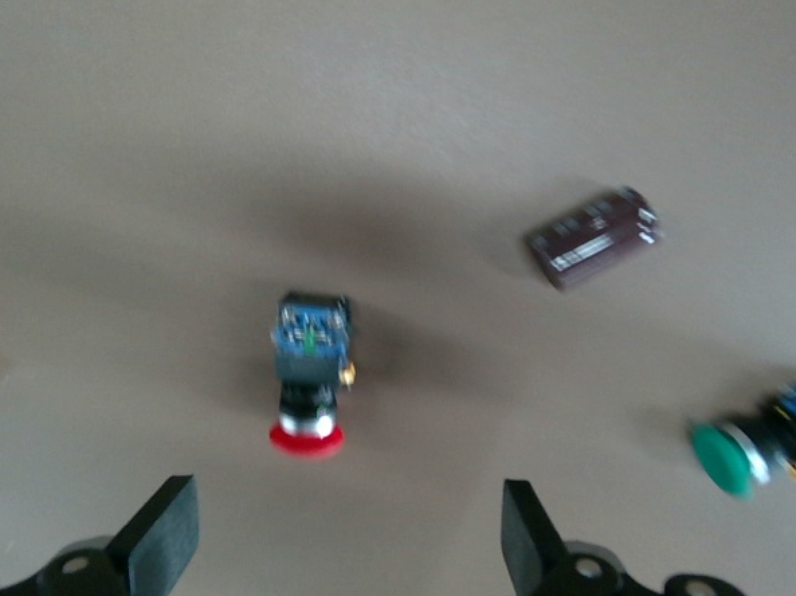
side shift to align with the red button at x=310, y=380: Left by 2.6 centimetres.
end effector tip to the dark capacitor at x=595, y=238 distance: 15.7 centimetres.
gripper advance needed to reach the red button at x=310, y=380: 9.2 centimetres.
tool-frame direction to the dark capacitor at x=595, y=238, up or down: Up.
